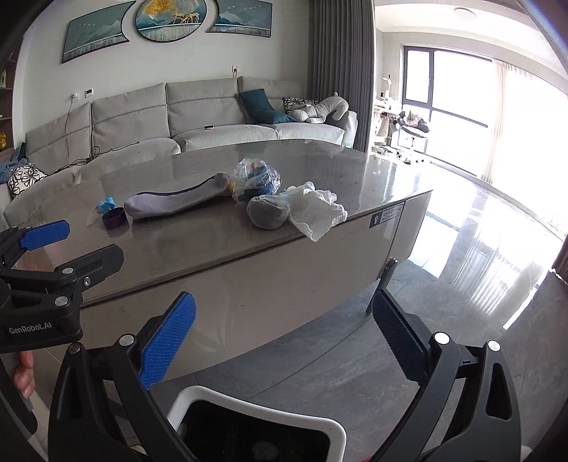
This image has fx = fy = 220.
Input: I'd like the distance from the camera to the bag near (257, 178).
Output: I'd say 0.296 m.
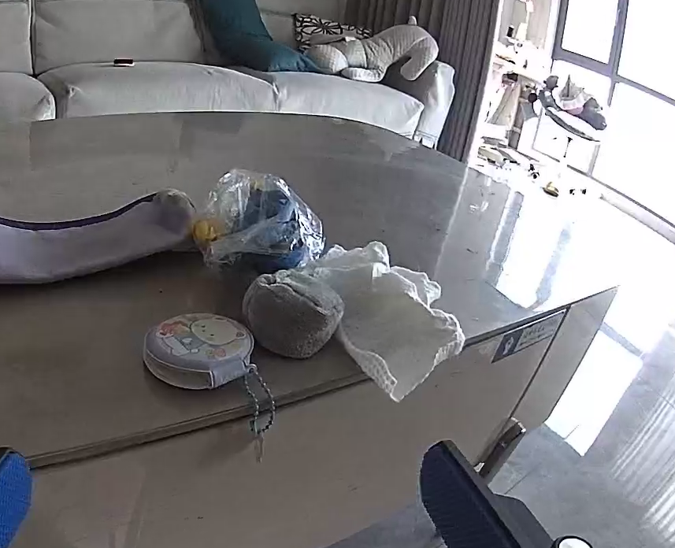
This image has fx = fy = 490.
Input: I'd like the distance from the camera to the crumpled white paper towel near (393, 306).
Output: I'd say 0.282 m.
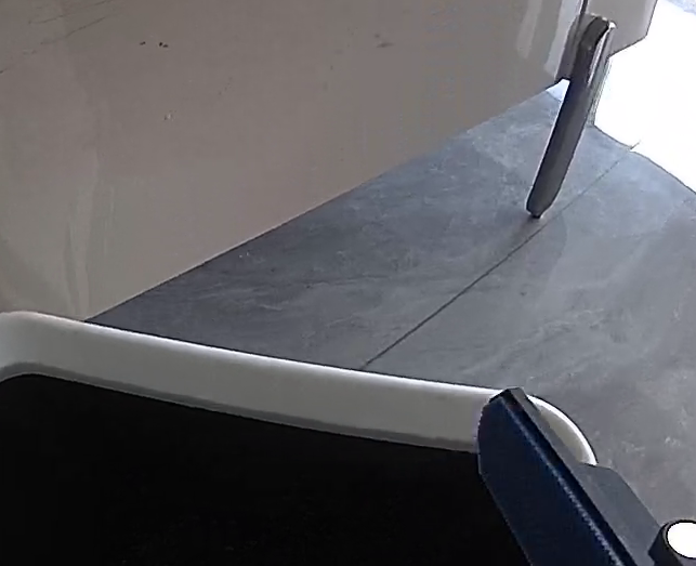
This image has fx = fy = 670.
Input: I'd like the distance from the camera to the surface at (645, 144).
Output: I'd say 0.795 m.
